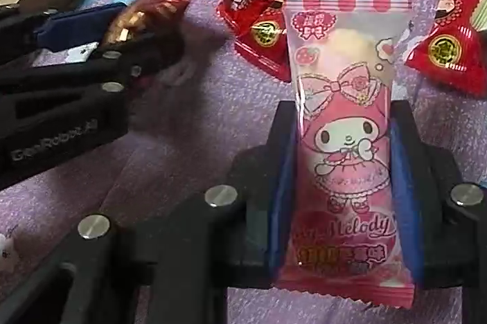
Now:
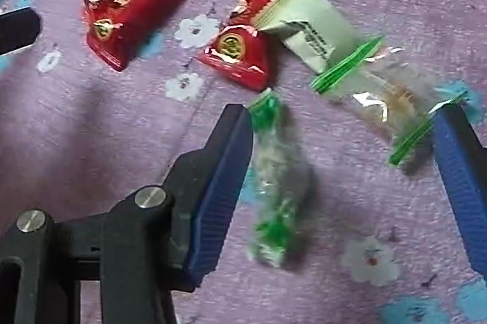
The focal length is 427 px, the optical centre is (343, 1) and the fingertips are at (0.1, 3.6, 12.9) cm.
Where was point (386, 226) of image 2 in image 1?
out of view
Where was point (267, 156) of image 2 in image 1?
out of view
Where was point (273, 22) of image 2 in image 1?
out of view
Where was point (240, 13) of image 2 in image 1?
[449, 12]
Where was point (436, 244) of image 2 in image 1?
out of view
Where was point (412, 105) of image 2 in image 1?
out of view
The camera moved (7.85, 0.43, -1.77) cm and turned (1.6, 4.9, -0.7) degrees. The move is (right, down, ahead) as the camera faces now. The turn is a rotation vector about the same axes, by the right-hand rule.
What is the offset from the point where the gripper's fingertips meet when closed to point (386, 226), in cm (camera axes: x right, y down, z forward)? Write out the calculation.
Same point in image 1: out of view, so can't triangulate
Depth ≈ 13.9 cm
Right of the camera ≈ 1.6 cm
Down from the camera ≈ 8.1 cm
From the fingertips = (right, down, depth) - fingertips = (1.6, 8.1, 13.9) - (0.1, 3.6, 12.9) = (1.5, 4.5, 1.0) cm
Would the fingertips close on that exact spot? no
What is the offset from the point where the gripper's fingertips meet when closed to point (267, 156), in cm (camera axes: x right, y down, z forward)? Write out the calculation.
Same point in image 1: out of view, so can't triangulate
Depth ≈ 15.4 cm
Right of the camera ≈ -2.9 cm
Down from the camera ≈ 5.9 cm
From the fingertips = (right, down, depth) - fingertips = (-2.9, 5.9, 15.4) - (0.1, 3.6, 12.9) = (-3.0, 2.3, 2.5) cm
Would the fingertips close on that exact spot? no
